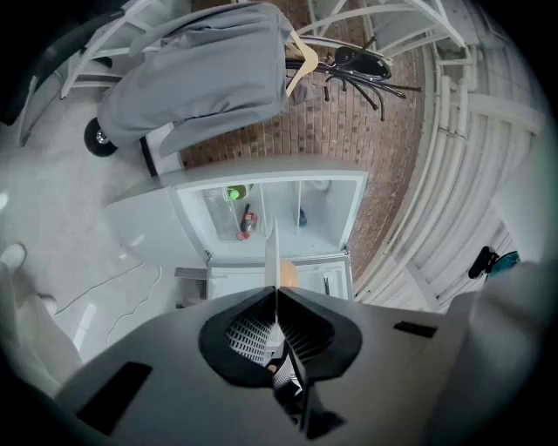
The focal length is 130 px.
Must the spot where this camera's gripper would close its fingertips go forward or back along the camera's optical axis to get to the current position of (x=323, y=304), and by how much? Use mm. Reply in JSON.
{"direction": "back", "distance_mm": 38}

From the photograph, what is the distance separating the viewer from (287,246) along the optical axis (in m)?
0.770

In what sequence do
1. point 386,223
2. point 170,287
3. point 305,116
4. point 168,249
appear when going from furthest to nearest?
point 386,223 → point 170,287 → point 305,116 → point 168,249

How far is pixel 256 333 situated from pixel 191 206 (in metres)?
0.635

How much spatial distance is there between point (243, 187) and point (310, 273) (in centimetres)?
54.2

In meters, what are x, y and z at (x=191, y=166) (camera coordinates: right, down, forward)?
(-0.630, -0.411, 0.813)

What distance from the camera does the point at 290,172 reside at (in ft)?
1.538

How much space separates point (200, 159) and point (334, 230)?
3.402 feet

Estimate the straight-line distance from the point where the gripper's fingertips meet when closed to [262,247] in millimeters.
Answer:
680

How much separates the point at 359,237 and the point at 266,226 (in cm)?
129.7

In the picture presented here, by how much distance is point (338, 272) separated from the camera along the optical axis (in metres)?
0.642

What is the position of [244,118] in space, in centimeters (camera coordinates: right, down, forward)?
(-12.9, -40.6, 42.0)

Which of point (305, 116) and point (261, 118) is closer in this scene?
point (261, 118)

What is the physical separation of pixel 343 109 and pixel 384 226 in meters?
1.460

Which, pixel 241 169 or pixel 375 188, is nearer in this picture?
pixel 241 169

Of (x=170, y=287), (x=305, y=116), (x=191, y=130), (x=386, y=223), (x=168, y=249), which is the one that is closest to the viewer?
(x=191, y=130)

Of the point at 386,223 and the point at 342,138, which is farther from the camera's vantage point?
the point at 386,223

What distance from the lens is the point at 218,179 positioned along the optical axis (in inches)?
18.29

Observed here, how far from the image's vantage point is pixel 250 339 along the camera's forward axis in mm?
74

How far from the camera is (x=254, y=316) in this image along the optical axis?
0.077 m

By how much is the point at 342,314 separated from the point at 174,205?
0.634 meters

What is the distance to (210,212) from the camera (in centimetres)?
70.3

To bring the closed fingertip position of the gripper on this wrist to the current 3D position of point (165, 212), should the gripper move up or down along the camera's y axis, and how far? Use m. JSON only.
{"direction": "up", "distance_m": 0.098}

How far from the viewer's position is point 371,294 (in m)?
2.027

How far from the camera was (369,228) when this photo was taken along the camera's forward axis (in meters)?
1.452

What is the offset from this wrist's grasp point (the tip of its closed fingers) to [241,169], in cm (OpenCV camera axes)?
(-17.2, -29.1, 43.6)

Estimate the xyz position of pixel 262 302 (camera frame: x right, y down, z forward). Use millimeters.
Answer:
(-11, 58, 87)
